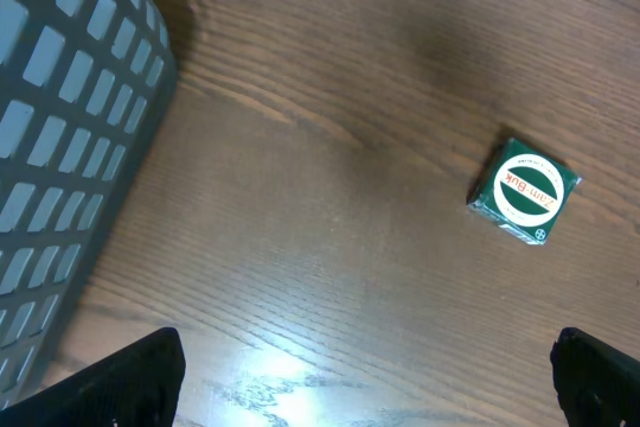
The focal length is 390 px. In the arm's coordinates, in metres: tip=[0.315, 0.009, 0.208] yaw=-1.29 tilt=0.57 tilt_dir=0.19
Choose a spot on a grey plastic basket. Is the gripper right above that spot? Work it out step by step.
Grey plastic basket: pixel (81, 75)
Spot straight below the gripper: (345, 284)
Gap right in the image: about -0.143 m
Gap up in the image: about 0.115 m
Image right, in the arm's axes = (cos(yaw), sin(yaw)) = (cos(-1.29), sin(-1.29)) = (0.277, -0.961)
Image up, in the arm's axes = (-sin(yaw), cos(yaw)) = (0.961, 0.277)
Move = gap right * image right + gap up * image up = -0.143 * (0.277, -0.961) + 0.115 * (0.961, 0.277) = (0.071, 0.169) m
Goal = tip + move = (0.315, 0.009) + (0.071, 0.169) = (0.386, 0.178) m
Length of the move = sqrt(0.071^2 + 0.169^2) = 0.183 m
Lined up (within 0.02 m)? 0.183 >= 0.02, so no
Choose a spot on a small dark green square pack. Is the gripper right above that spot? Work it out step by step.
Small dark green square pack: pixel (520, 196)
Spot straight below the gripper: (345, 284)
Gap right in the image: about 0.134 m
Gap up in the image: about 0.071 m
Image right, in the arm's axes = (cos(yaw), sin(yaw)) = (cos(-1.29), sin(-1.29)) = (0.277, -0.961)
Image up, in the arm's axes = (-sin(yaw), cos(yaw)) = (0.961, 0.277)
Move = gap right * image right + gap up * image up = 0.134 * (0.277, -0.961) + 0.071 * (0.961, 0.277) = (0.105, -0.109) m
Goal = tip + move = (0.315, 0.009) + (0.105, -0.109) = (0.420, -0.100) m
Length of the move = sqrt(0.105^2 + (-0.109)^2) = 0.151 m
Lined up (within 0.02 m)? 0.151 >= 0.02, so no
